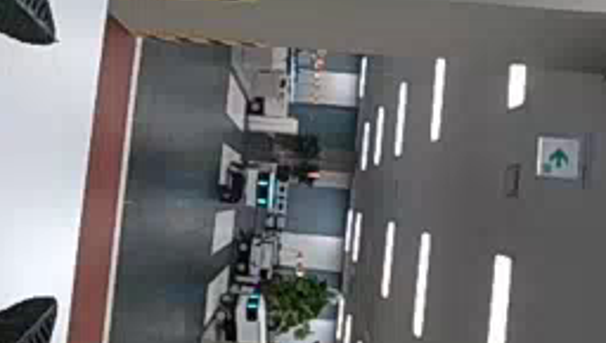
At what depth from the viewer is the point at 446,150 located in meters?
6.117

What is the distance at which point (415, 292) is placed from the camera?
7.015 metres

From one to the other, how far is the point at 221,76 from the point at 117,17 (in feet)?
11.601

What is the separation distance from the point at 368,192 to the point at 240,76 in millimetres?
3407

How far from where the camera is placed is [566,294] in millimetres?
3156

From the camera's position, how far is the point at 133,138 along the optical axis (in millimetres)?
3247

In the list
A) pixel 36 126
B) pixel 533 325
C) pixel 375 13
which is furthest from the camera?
pixel 533 325

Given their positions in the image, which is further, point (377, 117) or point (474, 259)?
point (377, 117)

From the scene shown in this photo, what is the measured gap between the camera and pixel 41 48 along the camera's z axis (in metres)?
0.480

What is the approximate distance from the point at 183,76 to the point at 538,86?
9.029 feet

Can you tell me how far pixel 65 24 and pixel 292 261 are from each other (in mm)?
9737

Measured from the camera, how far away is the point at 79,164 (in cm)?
58.8

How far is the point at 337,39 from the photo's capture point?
2724 millimetres

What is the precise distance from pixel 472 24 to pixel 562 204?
152.1cm

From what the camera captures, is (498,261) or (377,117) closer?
(498,261)

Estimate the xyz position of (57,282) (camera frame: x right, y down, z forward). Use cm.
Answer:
(-28.0, 12.7, 56.4)

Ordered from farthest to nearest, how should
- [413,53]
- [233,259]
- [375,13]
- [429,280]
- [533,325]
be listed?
[233,259] > [429,280] > [533,325] > [413,53] > [375,13]

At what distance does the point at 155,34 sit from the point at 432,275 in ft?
14.746

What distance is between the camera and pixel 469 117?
5.381m

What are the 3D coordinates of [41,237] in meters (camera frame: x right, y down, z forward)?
(-0.275, 0.070, 0.516)

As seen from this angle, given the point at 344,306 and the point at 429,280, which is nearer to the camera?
the point at 429,280

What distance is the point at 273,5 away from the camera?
7.538 feet

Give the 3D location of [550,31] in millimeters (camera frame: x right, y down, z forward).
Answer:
(1102, -628, 2394)
